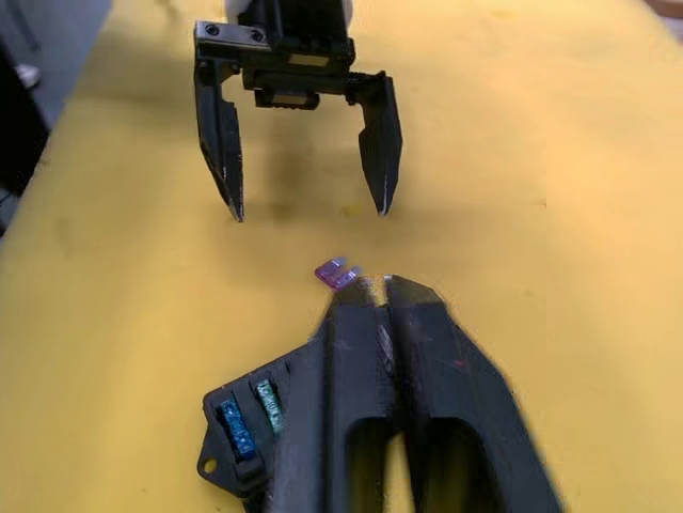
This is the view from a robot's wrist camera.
The camera depth at the spot at pixel (260, 102) is 23 centimetres.
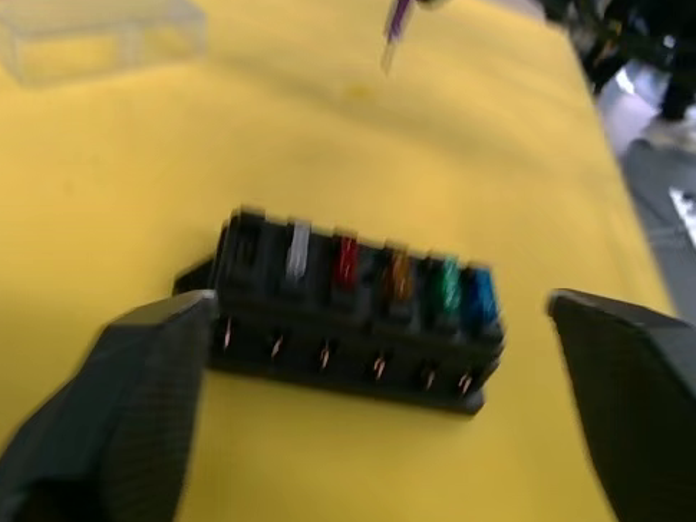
The camera depth at the spot at pixel (613, 287) is 25 centimetres.
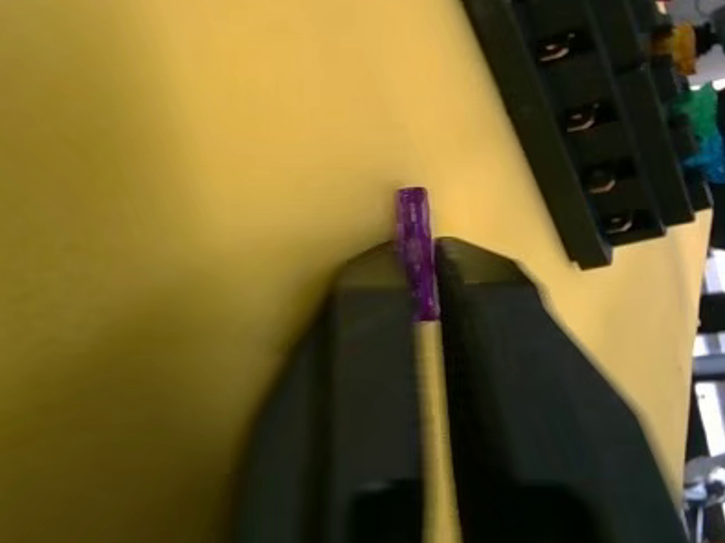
The camera depth at the spot at pixel (413, 175) is 11 centimetres.
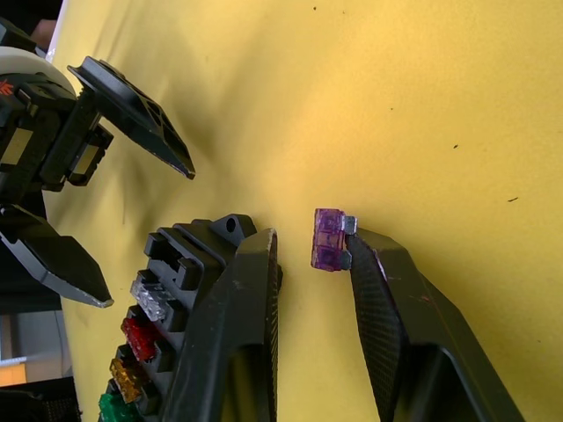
The camera depth at the spot at pixel (303, 310) is 12 centimetres.
